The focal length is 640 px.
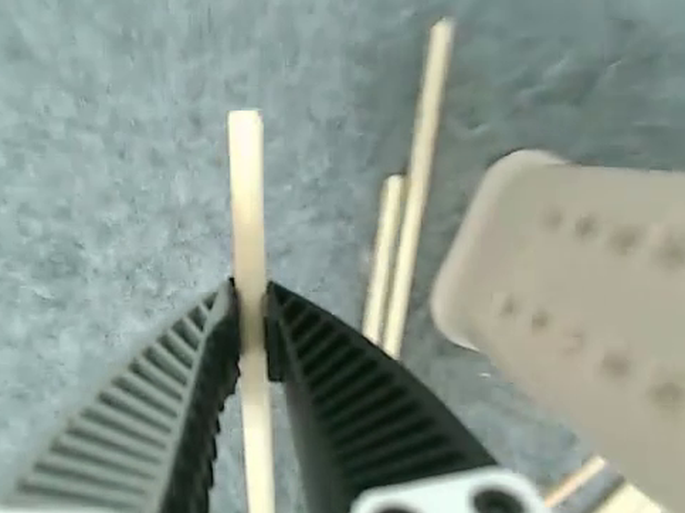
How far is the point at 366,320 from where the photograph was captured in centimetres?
22.7

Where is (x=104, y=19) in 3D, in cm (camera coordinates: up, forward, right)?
(7.4, 19.4, -7.4)

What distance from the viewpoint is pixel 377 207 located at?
0.22 m

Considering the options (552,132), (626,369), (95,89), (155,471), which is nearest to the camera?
(155,471)

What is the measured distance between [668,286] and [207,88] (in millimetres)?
142

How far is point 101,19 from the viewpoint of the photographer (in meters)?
0.19

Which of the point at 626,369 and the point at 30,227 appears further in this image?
the point at 30,227

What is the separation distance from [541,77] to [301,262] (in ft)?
0.34

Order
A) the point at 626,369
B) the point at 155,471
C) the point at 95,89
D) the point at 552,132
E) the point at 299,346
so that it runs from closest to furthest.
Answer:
1. the point at 155,471
2. the point at 299,346
3. the point at 626,369
4. the point at 95,89
5. the point at 552,132

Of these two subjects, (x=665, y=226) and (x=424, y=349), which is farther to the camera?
(x=424, y=349)

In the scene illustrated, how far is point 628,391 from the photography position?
0.449ft

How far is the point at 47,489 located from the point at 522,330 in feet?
0.43

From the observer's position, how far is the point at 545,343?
0.17m

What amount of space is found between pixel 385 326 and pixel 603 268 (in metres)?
0.09

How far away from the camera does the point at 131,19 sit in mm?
195

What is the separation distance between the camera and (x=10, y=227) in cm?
20.3

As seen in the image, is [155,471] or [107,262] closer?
[155,471]

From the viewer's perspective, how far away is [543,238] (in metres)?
0.19

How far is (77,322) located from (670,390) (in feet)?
0.57

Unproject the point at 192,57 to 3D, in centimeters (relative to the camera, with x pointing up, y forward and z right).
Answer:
(6.4, 20.0, -4.8)

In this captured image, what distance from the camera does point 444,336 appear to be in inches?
9.14

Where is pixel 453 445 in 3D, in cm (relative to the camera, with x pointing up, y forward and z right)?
(-2.7, 9.4, 1.6)

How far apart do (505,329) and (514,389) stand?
5.8 centimetres
